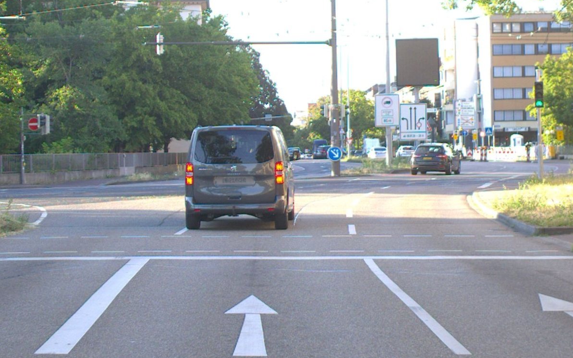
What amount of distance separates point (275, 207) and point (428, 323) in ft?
47.2

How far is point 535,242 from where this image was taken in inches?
1053

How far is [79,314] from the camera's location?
49.7 ft

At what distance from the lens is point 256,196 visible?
28755 mm

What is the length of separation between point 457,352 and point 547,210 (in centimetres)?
2063

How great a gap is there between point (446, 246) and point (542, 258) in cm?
293

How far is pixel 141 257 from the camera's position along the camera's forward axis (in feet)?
73.7

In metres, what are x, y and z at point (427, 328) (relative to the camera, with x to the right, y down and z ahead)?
(1.20, 1.27, 14.05)

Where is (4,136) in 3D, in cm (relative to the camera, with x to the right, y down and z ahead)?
(-1274, -194, 7431)

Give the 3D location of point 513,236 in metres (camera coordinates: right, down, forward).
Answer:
(3.88, 0.97, 28.09)

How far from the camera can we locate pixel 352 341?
1330cm

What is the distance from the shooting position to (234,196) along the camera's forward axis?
94.6 ft

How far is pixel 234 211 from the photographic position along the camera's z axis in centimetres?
2875

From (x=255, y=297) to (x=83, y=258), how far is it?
6013 mm

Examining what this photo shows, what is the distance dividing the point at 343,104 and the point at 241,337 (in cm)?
5865

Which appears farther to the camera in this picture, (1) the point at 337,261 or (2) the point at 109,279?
(1) the point at 337,261

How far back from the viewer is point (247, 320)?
14693mm

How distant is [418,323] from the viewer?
14459 mm

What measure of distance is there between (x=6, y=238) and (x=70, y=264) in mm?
6480
